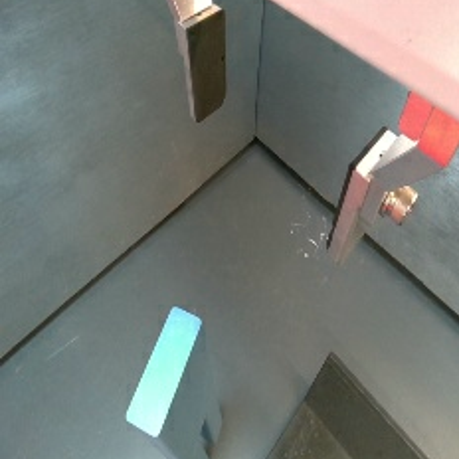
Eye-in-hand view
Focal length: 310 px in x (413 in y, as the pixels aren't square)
From the image, the width of the pale blue strip is estimated at 1.5 cm.
